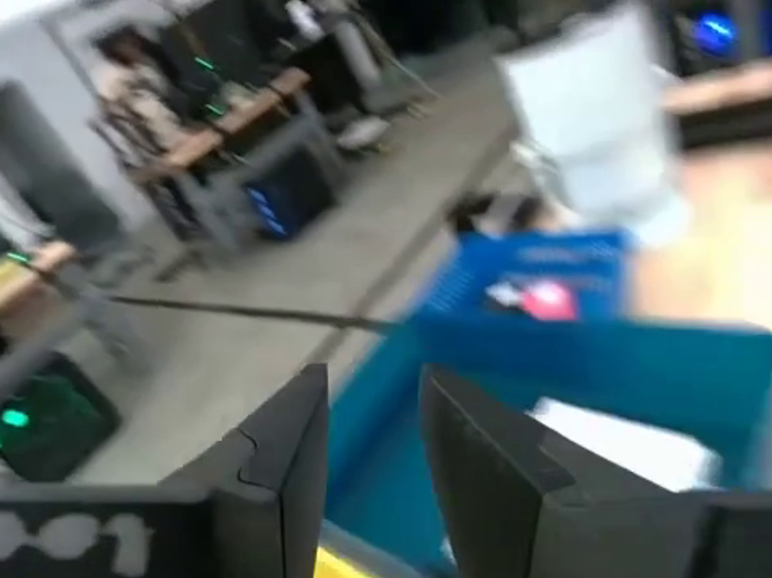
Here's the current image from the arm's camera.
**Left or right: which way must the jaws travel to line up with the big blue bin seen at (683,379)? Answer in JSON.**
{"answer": "right"}

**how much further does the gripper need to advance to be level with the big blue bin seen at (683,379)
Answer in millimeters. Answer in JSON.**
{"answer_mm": 171}

